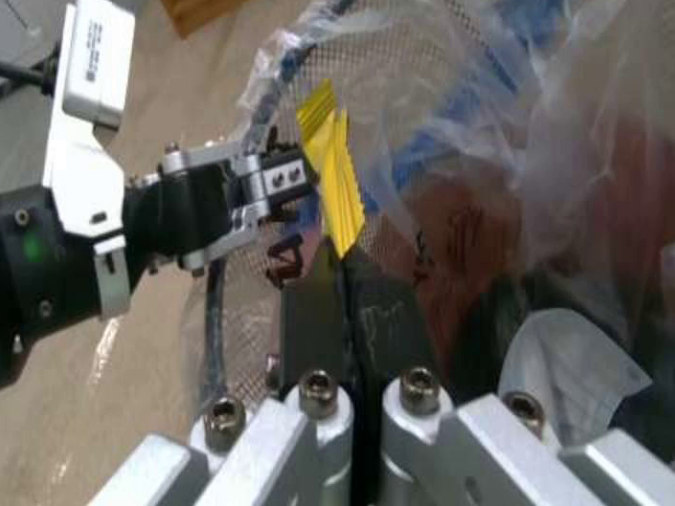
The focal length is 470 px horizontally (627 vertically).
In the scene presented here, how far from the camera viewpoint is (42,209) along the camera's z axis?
0.632ft

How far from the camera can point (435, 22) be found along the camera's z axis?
0.24m

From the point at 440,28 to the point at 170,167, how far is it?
144 mm

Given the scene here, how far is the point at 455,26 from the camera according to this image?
24.2 centimetres

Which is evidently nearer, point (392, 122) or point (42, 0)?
point (392, 122)

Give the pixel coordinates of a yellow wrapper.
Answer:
(334, 175)

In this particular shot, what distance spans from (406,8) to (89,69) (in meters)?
0.15

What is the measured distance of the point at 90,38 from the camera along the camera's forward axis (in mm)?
208

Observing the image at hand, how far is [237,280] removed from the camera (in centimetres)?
23.2

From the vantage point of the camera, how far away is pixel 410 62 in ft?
0.83

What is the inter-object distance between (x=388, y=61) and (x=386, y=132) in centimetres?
3.2

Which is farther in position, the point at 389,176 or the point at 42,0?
the point at 42,0

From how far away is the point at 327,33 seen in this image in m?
0.24

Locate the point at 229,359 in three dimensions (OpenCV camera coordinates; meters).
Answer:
(-0.050, 0.037, 0.212)

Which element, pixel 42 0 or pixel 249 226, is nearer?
pixel 249 226

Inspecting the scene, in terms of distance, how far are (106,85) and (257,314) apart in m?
0.11

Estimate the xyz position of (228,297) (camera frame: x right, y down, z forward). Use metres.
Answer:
(-0.054, 0.016, 0.227)

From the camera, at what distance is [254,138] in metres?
0.24
